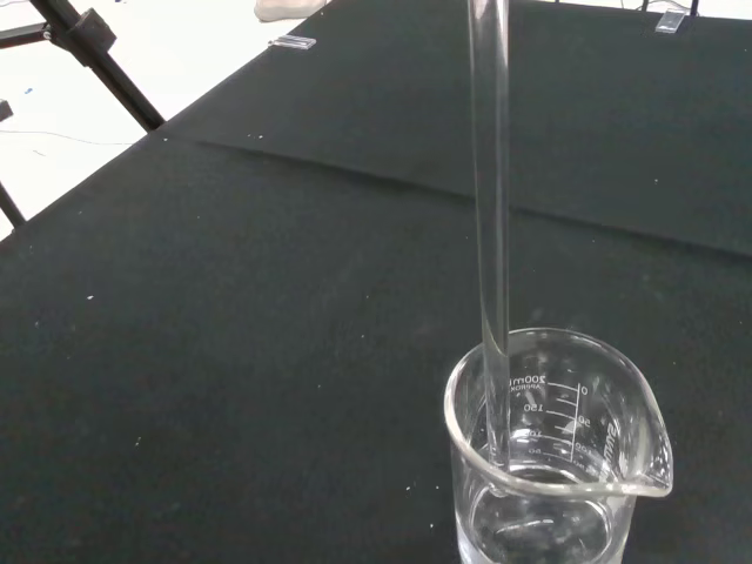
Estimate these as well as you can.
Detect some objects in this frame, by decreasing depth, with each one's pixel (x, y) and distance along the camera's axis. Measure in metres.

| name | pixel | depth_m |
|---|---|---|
| clear plastic clip | [299, 42] | 0.703 |
| clear plastic clip | [670, 21] | 0.655 |
| black metal stand | [86, 35] | 0.571 |
| clear glass beaker | [588, 432] | 0.276 |

